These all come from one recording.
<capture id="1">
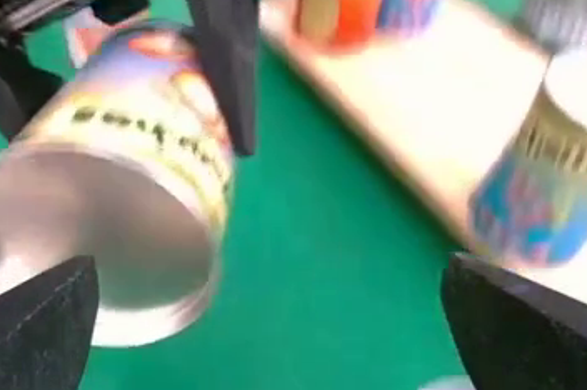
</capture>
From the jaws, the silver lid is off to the left as seen in the photo.
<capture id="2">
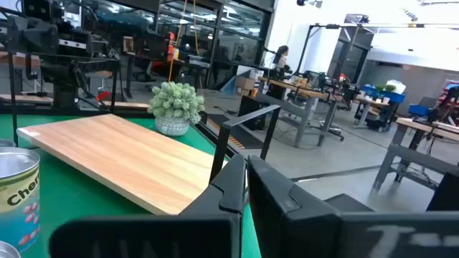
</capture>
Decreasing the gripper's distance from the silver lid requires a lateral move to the left.
